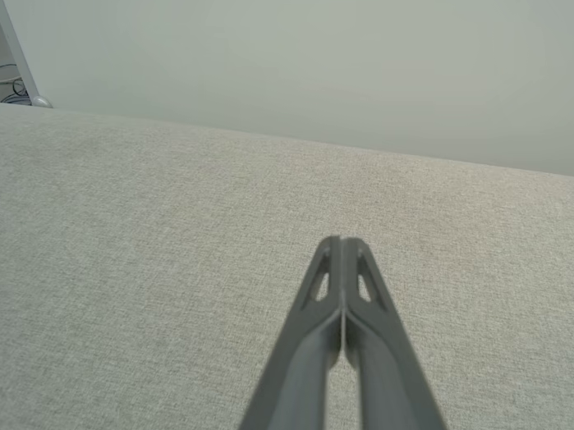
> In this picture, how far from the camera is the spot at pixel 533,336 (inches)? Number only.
9.6
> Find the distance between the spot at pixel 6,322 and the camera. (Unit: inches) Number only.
10.3
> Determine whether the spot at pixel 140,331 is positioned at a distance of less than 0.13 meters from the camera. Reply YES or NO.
NO.
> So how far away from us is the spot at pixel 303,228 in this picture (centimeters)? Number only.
32.3
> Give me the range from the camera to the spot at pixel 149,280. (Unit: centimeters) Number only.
28.2
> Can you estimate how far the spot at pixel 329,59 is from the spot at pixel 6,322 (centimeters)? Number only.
51.3
